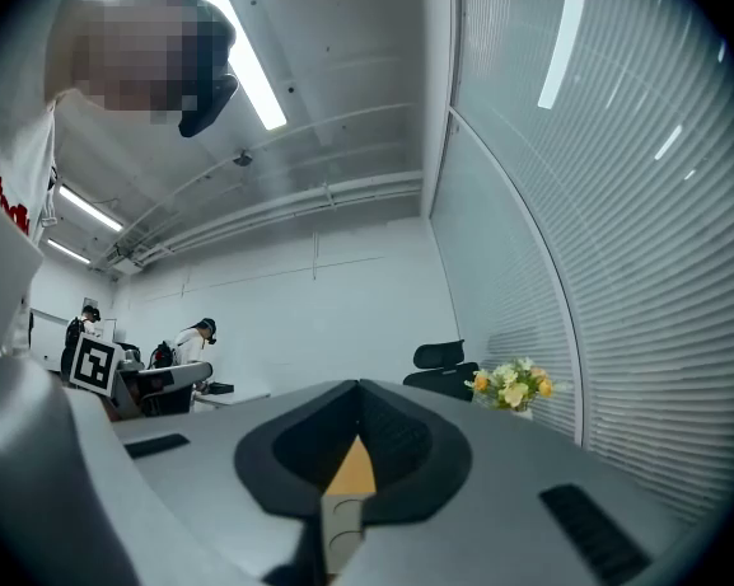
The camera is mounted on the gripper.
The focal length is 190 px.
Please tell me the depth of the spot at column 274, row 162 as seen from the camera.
It's roughly 2.24 meters from the lens.

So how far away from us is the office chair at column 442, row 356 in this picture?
About 1.07 meters from the camera.

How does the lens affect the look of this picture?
It is a wide fisheye view, with straight lines bending and the corners going dark.

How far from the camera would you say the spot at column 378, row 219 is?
Somewhere near 2.28 meters.

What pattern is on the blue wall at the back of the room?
The back wall is plain white.

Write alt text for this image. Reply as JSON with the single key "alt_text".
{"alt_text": "Fisheye view from a gripper in a white room with ribbed glass panels, a bunch of yellow and white flowers, and people working in the background."}

